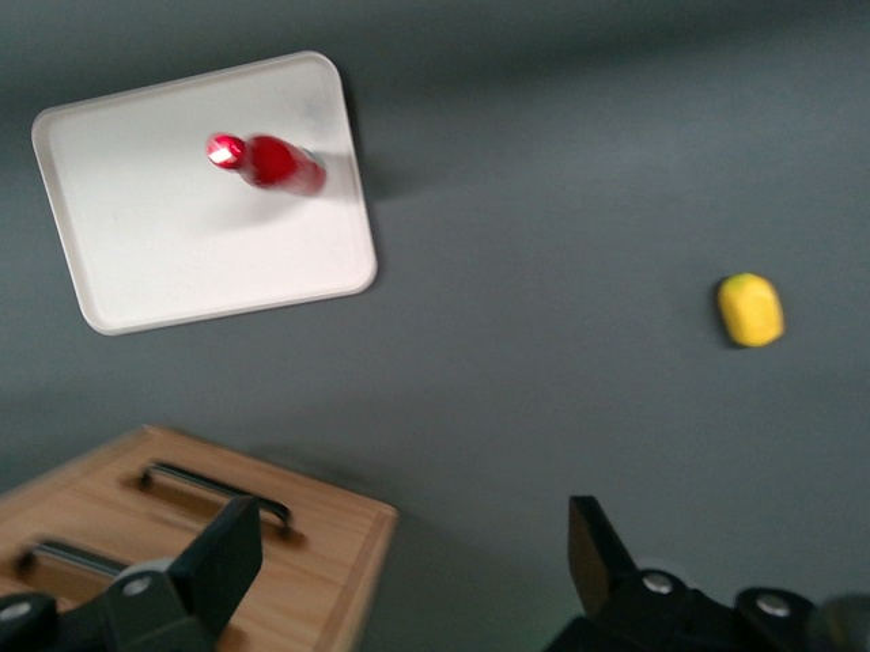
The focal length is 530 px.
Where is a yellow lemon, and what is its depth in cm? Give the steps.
Location: (752, 309)
Endpoints: (739, 273), (761, 347)
Size in the image = sqrt((761 - 739)^2 + (347 - 273)^2) = 77 px
Actual size: about 8.3 cm
Depth = focal length * actual size / size in the image = 530 * 8.3 / 77 = 57.1 cm
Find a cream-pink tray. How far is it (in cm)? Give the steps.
Location: (151, 260)
Endpoints: (180, 81), (227, 314)
Size in the image = sqrt((227 - 180)^2 + (314 - 81)^2) = 238 px
Actual size: about 26.9 cm
Depth = focal length * actual size / size in the image = 530 * 26.9 / 238 = 59.9 cm
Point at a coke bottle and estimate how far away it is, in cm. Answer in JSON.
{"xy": [268, 160], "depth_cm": 45.3}
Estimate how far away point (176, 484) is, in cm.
55.9
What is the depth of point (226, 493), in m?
0.54
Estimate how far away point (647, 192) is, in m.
0.57
